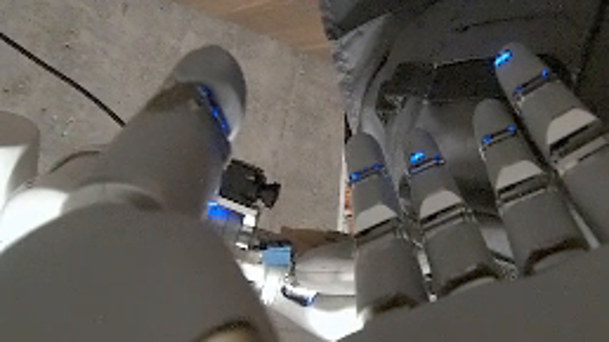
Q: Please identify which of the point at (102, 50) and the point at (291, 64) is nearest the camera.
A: point at (102, 50)
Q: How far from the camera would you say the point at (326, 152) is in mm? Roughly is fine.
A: 1070
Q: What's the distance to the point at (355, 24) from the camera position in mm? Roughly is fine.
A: 341
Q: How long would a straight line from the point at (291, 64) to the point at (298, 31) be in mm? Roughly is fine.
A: 112
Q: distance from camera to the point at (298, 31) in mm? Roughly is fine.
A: 908
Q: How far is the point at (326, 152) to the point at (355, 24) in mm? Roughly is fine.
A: 731
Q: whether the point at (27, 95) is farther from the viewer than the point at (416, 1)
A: yep
